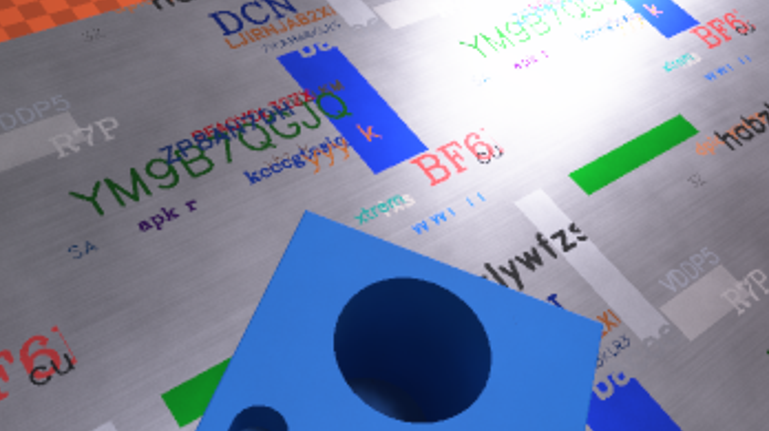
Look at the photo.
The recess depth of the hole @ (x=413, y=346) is 7 cm.
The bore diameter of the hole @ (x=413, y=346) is 4 cm.
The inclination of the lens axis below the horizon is 52°.
